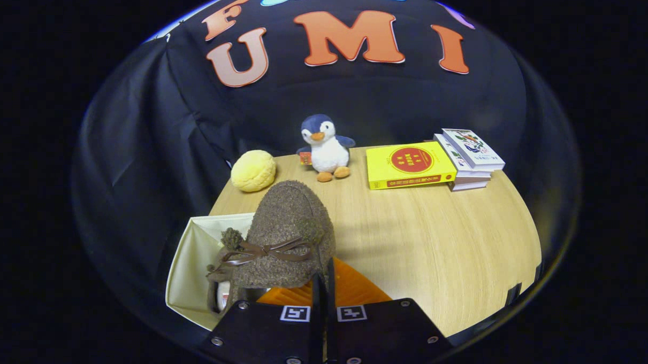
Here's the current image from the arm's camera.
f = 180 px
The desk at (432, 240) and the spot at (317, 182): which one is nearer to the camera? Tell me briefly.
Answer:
The desk at (432, 240) is the nearer one.
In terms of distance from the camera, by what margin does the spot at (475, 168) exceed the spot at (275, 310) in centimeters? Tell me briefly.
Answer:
31.0 centimetres farther.
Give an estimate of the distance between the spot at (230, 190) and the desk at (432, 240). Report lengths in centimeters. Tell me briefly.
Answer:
Approximately 70.2 centimetres.
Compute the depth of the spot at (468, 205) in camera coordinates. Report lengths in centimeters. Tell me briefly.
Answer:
36.9 centimetres from the camera.
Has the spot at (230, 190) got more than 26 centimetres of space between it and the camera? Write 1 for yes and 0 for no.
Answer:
1
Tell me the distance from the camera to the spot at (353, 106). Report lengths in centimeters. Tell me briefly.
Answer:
It's roughly 62.7 centimetres from the lens.
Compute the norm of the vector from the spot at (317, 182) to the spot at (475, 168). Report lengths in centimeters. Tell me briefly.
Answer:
About 50.8 centimetres, straight-line.
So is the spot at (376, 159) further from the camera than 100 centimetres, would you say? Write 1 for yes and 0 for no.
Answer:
0
